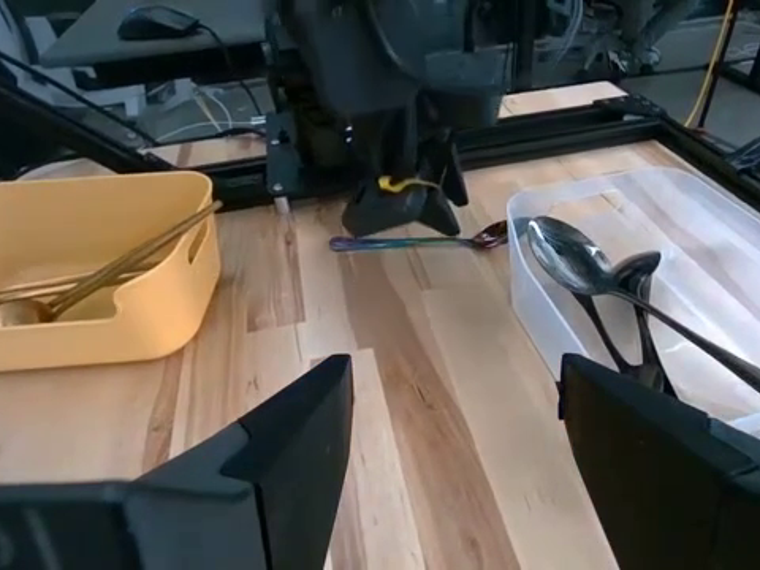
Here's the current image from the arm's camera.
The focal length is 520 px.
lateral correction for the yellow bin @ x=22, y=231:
left
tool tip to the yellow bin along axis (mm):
299
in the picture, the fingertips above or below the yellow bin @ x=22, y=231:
below
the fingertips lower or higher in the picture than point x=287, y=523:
higher
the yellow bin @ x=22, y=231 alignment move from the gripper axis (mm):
326 to the left, 48 down
